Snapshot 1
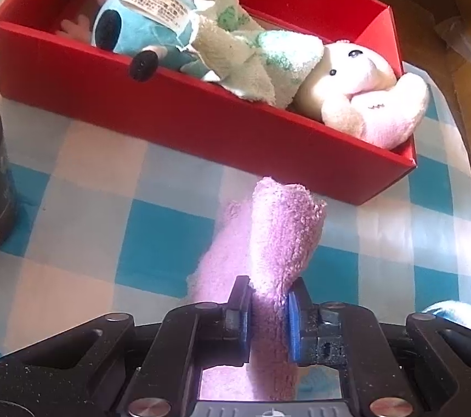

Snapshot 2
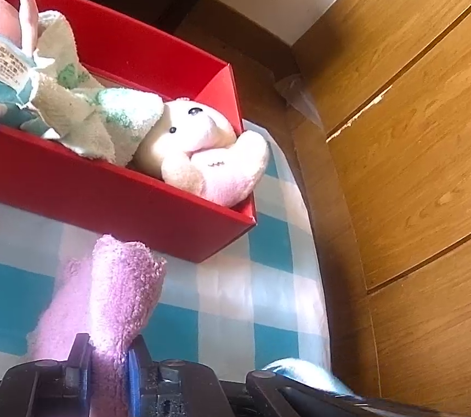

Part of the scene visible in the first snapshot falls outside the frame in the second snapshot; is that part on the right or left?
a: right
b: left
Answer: b
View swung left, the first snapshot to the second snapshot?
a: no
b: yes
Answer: a
